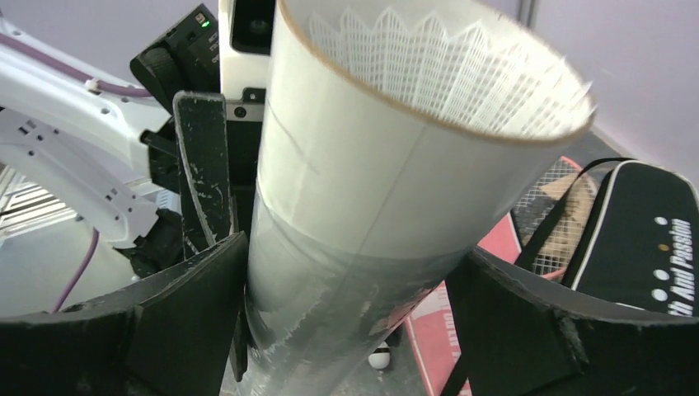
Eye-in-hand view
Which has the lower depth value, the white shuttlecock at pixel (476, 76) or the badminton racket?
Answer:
white shuttlecock
